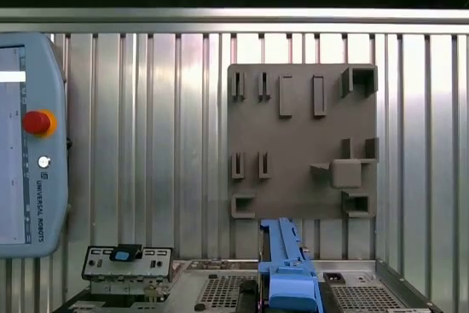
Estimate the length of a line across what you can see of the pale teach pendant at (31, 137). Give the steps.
Actual size ≈ 29.2 cm
Edges: (31, 32), (31, 257)
Size in the image = 257 - 32 = 225 px
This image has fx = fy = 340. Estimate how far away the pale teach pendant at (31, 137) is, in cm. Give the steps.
Distance = focal length × actual size / size in the image = 340 × 29.2 / 225 = 44.1 cm
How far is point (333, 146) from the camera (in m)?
0.469
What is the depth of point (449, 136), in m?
0.482
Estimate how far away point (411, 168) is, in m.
0.480
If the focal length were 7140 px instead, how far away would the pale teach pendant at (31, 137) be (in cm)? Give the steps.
Distance = focal length × actual size / size in the image = 7140 × 29.2 / 225 = 926.6 cm
